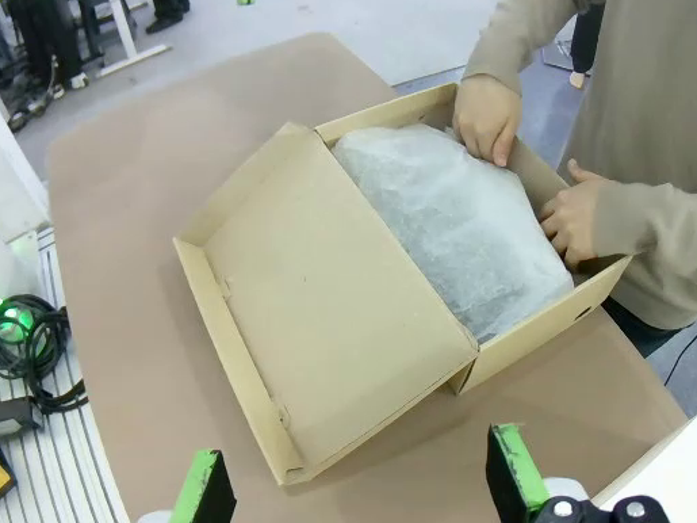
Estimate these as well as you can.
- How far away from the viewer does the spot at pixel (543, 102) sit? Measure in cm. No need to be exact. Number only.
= 192
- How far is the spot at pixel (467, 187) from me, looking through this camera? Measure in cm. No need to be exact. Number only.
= 49
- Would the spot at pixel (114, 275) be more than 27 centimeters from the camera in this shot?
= yes
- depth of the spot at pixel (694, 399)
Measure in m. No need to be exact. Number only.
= 1.14
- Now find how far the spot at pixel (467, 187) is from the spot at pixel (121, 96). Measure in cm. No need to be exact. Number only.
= 231
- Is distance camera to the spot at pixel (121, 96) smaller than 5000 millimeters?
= yes
